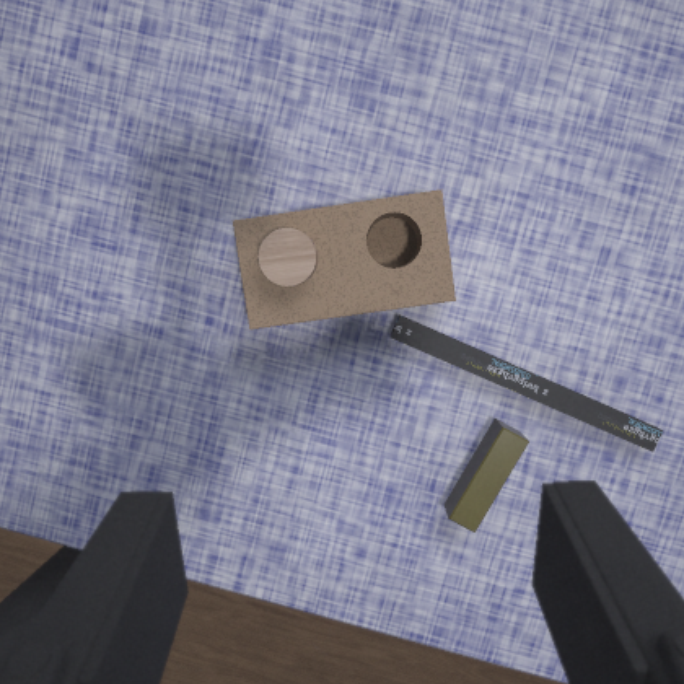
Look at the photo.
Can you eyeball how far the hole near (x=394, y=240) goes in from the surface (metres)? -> about 0.029 metres
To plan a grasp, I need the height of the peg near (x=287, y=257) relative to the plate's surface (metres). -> about 0.013 metres
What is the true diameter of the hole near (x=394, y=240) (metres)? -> about 0.026 metres
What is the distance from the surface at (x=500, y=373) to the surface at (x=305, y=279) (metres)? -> about 0.114 metres
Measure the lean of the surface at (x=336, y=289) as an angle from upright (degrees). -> about 90°
